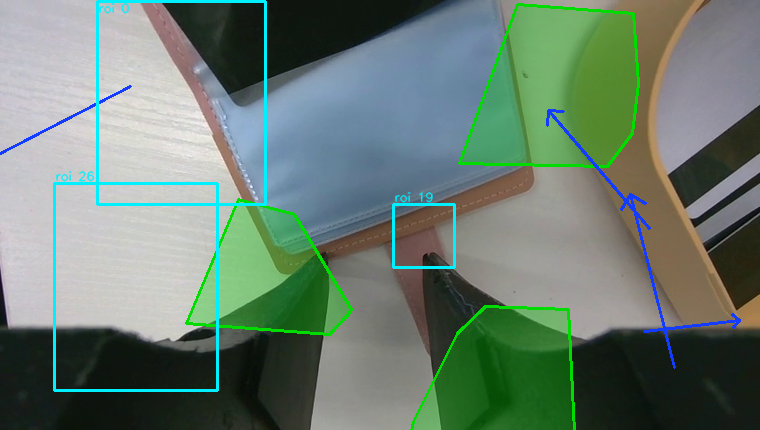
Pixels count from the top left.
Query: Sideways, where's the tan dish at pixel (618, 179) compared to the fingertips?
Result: Right: 85 mm
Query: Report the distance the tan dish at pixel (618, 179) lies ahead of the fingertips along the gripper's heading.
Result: 13 mm
